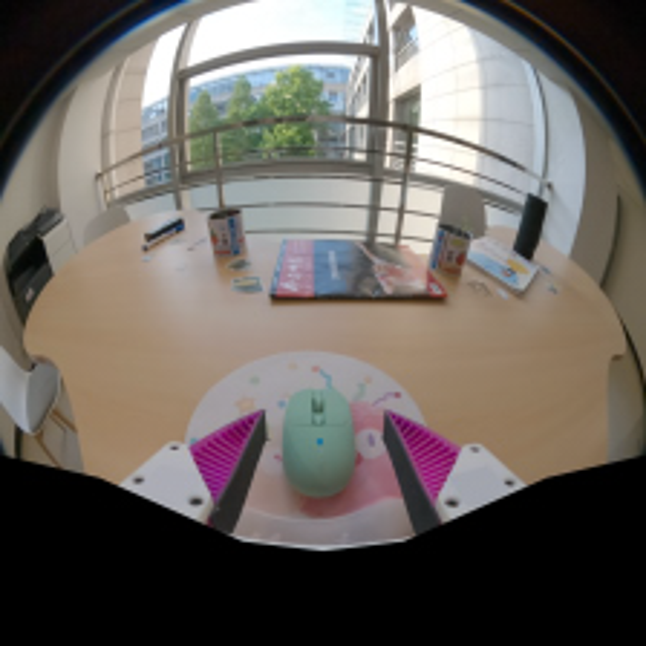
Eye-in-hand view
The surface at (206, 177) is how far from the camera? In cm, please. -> About 156 cm.
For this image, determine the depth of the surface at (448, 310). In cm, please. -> About 36 cm.
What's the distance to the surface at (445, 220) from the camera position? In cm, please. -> About 118 cm.
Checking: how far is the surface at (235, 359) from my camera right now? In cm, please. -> About 28 cm.
